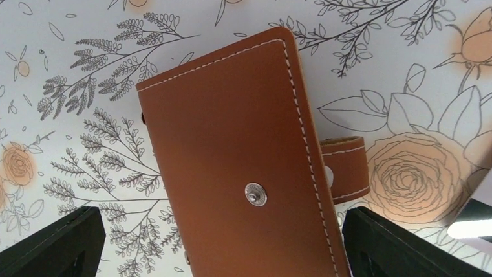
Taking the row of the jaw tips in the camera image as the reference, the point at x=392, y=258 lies below it.
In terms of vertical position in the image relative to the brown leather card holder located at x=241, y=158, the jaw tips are further down.
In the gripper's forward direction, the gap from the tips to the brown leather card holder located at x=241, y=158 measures 1.3 cm.
